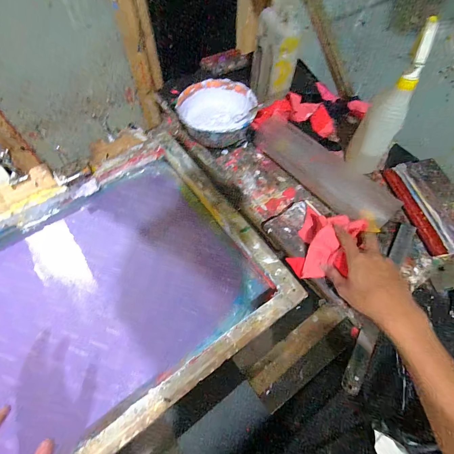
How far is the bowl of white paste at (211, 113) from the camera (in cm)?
63.1
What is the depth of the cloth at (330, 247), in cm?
47.0
